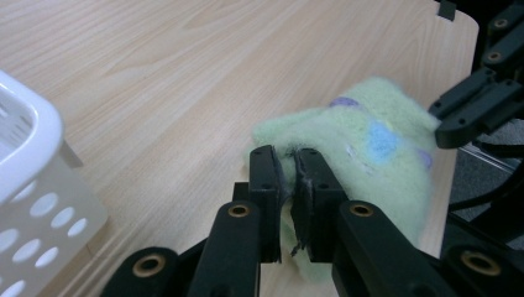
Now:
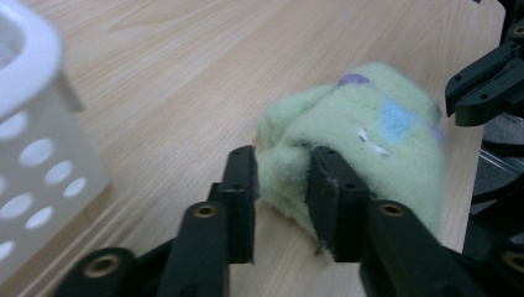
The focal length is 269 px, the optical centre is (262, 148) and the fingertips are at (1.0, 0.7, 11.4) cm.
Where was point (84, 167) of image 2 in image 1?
[85, 209]
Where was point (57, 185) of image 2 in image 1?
[61, 227]
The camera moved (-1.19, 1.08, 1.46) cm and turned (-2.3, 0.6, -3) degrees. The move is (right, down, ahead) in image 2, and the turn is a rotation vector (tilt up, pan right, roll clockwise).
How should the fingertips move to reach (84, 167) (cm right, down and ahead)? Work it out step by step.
Match in image 1: (85, 209)
Lens distortion: small
Corrected for the turn = (85, 209) rotated by (2.3, -0.6, 3) degrees = (80, 189)
Shift in y = 189 - 167 = 22 px
Pixels from centre = 189 - 148 = 41 px
Depth = (focal length * move down - pixels from centre * move ahead) / shift = (269 * 1.08 - 41 * 1.46) / 22 = (290.52 - 59.86) / 22 = 230.66 / 22 = 10.5 cm
Right of the camera = (x - centre x) * depth / focal length = (84 - 262) * 10.5 / 269 = -6.9 cm
Down from the camera = (y - centre y) * depth / focal length = (167 - 148) * 10.5 / 269 = 0.7 cm
Offset = (right, down, depth) - fingertips = (-6.9, 0.7, 10.5) - (1.0, 0.7, 11.4) = (-7.9, 0.0, -0.9) cm
Between the fingers? no
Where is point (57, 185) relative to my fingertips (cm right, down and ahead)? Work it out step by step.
Match in image 1: (61, 227)
Lens distortion: small, but there's too little parallax to triangulate reliably
Depth by eye ≈ 9.5 cm
Right of the camera = (x - centre x) * depth / focal length = (57 - 262) * 9.5 / 269 = -7.2 cm
Down from the camera = (y - centre y) * depth / focal length = (185 - 148) * 9.5 / 269 = 1.3 cm
Offset = (right, down, depth) - fingertips = (-7.2, 1.3, 9.5) - (1.0, 0.7, 11.4) = (-8.2, 0.6, -1.9) cm
Between the fingers? no
